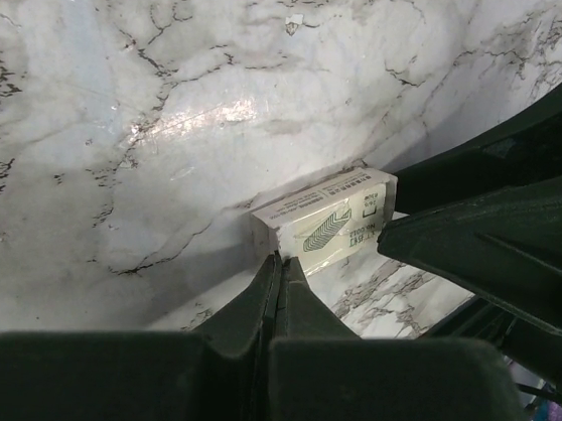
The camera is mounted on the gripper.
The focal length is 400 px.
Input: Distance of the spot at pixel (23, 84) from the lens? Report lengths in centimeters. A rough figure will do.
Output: about 9 cm
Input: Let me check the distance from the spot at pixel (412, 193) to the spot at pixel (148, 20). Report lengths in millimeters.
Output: about 130 mm
